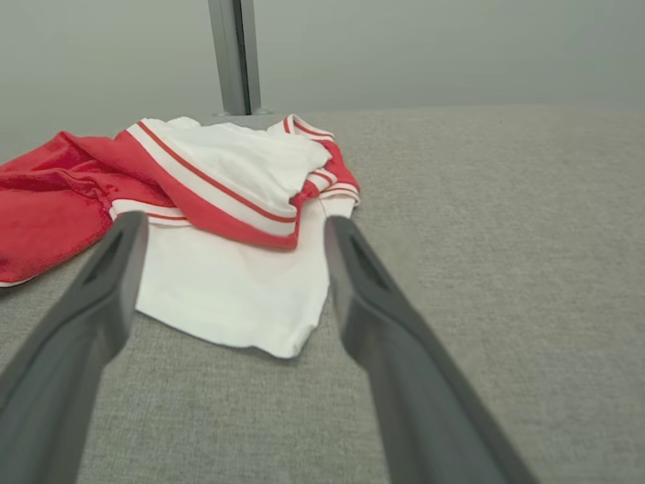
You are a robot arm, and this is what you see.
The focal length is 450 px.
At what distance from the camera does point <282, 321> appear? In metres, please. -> That's 0.21 metres.
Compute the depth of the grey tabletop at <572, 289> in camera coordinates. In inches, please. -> Roughly 10 inches from the viewpoint.
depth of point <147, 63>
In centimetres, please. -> Its depth is about 65 centimetres.
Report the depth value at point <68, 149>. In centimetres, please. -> 28 centimetres.
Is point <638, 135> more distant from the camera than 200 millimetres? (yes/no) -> Yes
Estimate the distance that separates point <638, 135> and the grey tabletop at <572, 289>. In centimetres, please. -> 21 centimetres or so.
